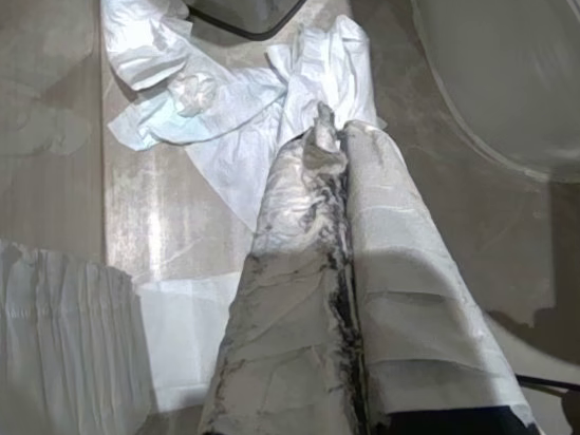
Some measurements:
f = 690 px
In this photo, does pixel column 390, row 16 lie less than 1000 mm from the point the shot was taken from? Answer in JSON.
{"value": true}

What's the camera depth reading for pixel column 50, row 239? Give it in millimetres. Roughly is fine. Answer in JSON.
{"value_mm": 480}

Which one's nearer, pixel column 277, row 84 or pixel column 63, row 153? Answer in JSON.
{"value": "pixel column 63, row 153"}

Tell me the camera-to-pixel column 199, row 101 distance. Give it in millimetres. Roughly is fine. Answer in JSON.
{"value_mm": 661}

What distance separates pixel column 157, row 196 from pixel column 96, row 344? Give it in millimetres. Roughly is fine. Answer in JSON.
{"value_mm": 186}

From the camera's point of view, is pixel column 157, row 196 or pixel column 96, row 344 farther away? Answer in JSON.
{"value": "pixel column 157, row 196"}

